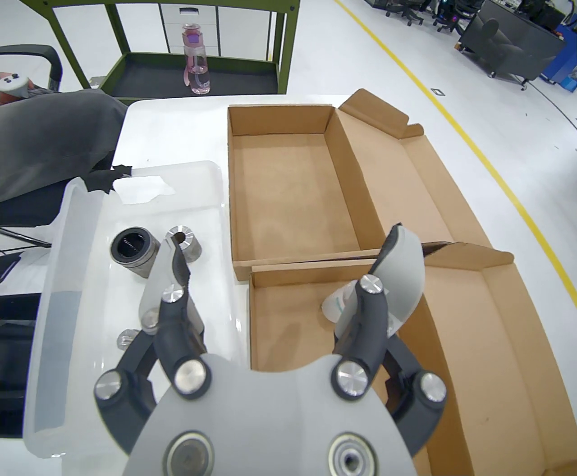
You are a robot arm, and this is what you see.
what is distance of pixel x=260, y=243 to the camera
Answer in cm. 35.3 centimetres
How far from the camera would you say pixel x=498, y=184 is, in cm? 139.1 centimetres
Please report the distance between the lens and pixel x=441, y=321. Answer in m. 0.259 metres
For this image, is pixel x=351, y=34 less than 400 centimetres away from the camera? yep
